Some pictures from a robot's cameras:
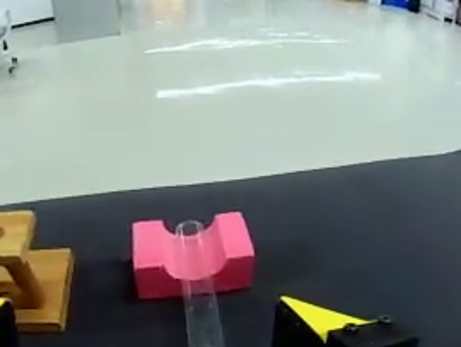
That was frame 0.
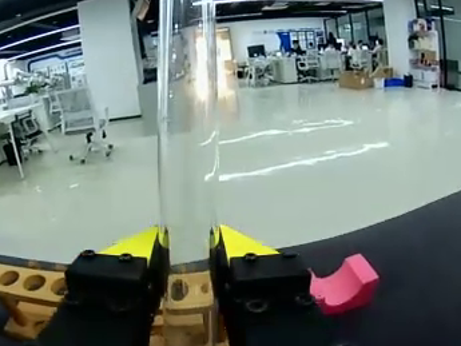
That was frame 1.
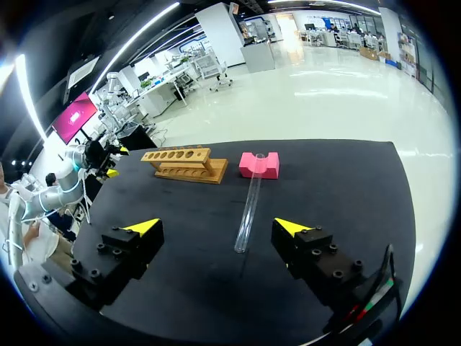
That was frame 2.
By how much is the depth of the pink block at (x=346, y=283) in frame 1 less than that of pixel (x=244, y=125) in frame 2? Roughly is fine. 1.6 metres
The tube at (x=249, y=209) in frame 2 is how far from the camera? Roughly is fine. About 0.3 metres
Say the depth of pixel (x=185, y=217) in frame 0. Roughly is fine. About 0.3 metres
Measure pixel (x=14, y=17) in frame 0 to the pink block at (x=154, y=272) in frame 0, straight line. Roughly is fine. About 5.0 metres
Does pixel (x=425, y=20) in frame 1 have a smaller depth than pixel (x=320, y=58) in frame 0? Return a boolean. False
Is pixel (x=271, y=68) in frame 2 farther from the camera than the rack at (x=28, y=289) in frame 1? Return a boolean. True
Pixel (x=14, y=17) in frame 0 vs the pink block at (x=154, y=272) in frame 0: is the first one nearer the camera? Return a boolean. False
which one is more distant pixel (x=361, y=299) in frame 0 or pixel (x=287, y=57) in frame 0 Pixel (x=287, y=57) in frame 0
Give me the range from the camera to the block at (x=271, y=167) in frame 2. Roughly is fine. About 0.3 metres
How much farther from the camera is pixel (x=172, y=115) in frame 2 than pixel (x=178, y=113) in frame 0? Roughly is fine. 1.0 metres
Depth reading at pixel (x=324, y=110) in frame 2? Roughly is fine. About 1.5 metres
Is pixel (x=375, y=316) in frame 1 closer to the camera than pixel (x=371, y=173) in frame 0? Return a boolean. True
